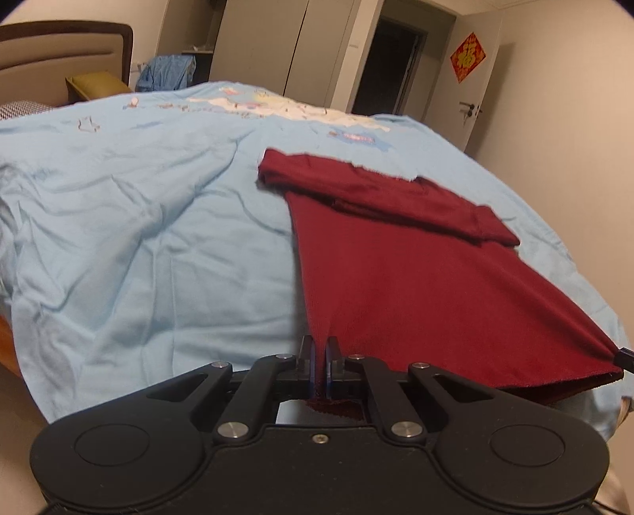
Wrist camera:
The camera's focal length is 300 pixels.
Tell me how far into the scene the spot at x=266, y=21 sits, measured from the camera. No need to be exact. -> Around 83 inches
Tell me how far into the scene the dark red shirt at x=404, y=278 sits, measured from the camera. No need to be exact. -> Around 11 inches
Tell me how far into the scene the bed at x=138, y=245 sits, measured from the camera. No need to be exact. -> Around 10 inches
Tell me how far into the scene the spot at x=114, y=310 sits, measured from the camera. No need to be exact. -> Around 7 inches
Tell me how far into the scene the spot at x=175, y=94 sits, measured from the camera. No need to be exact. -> Around 42 inches
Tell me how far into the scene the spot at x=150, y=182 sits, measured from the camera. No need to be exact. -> Around 13 inches
